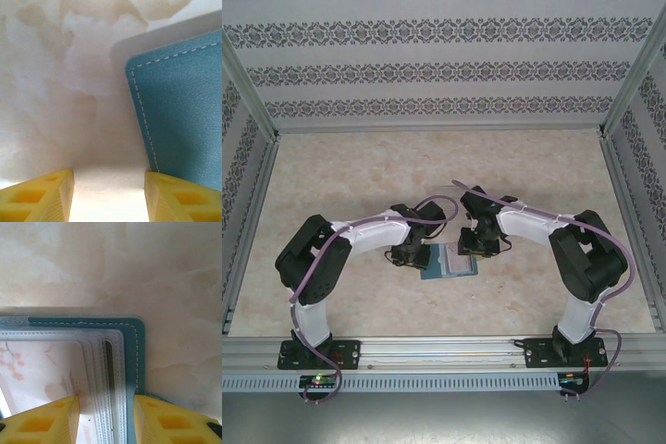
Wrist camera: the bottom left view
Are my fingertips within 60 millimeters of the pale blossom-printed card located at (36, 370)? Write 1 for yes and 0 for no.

1

